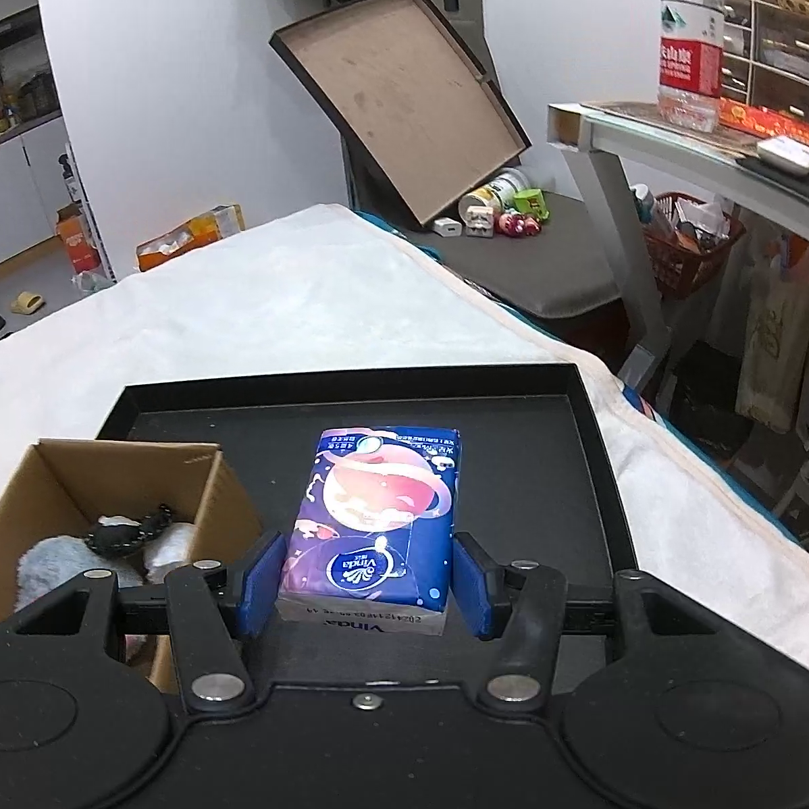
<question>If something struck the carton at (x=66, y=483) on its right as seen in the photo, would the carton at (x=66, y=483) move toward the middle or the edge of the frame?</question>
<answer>The edge</answer>
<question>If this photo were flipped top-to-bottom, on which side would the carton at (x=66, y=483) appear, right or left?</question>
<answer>Left</answer>
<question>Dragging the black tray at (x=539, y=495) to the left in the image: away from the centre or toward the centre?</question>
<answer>Toward the centre</answer>
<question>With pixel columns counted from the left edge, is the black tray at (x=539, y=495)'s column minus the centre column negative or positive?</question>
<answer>Positive</answer>
